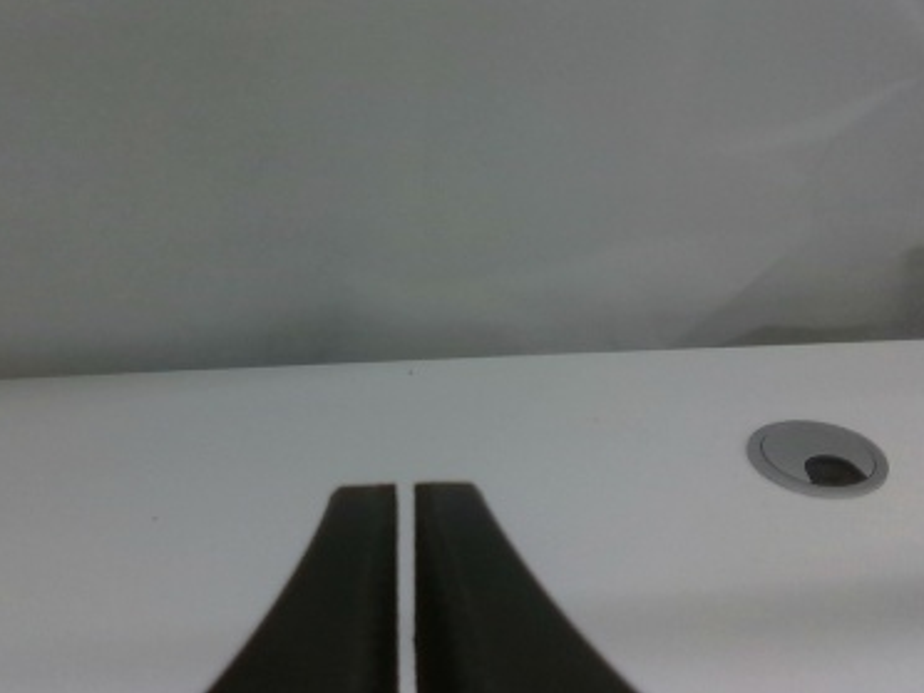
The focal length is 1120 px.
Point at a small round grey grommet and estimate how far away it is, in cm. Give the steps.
Pixel: (810, 455)
Endpoints: (748, 458), (885, 458)
Apparent size = 885 - 748 = 137 px
True size ~ 5.8 cm
Distance from the camera = focal length * true size / apparent size = 1120 * 5.8 / 137 = 47.4 cm
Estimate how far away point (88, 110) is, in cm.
54.2
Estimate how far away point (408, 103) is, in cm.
55.0
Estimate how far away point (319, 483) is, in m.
0.487
